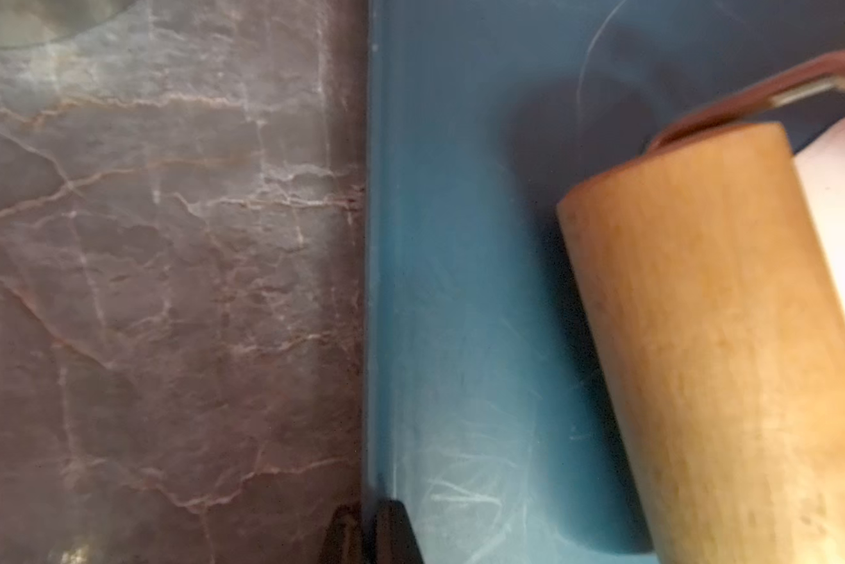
### Check the distance from my fingertips to the wooden cylindrical roller @ [744, 397]. I need it in inches. Digits only.
2.9

